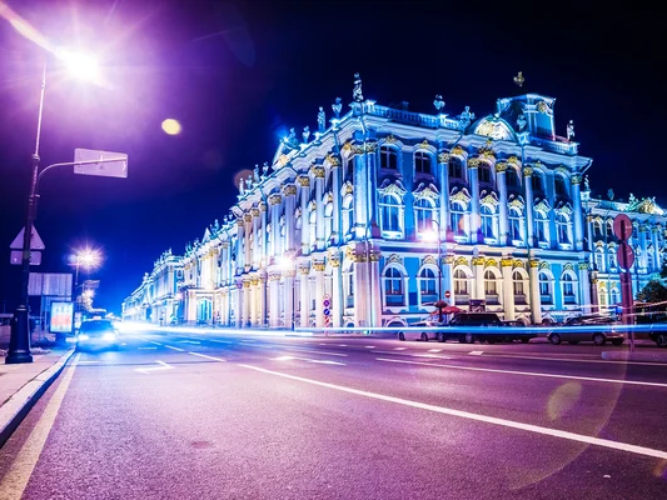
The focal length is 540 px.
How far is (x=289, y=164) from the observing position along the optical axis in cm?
5747

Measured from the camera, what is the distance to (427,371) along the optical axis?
12910mm

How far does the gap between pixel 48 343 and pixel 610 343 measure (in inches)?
1200

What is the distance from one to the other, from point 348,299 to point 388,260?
497 cm

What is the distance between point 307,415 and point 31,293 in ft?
82.9

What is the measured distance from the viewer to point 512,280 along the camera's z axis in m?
50.4

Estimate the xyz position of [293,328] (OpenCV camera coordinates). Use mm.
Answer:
(-3997, 7843, 54490)

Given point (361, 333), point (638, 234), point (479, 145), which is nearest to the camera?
point (361, 333)

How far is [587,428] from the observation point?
20.7 ft

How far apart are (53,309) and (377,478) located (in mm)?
37740

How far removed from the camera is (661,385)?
9.34 m

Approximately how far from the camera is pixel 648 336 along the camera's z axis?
79.8ft

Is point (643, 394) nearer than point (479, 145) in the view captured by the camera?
Yes

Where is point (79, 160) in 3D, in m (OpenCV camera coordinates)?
(-6.86, -2.42, 14.82)

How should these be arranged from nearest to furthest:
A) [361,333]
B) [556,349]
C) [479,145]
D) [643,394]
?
1. [643,394]
2. [556,349]
3. [361,333]
4. [479,145]

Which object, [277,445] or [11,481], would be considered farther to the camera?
[277,445]

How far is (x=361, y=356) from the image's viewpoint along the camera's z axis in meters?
18.7

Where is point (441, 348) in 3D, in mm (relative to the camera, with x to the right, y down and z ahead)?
(4819, 4391, 24123)

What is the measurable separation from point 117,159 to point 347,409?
10540 millimetres

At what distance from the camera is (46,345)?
28705 mm

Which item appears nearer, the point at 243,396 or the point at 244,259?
the point at 243,396

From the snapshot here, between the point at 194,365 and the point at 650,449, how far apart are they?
1290cm

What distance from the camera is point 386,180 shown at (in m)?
45.2
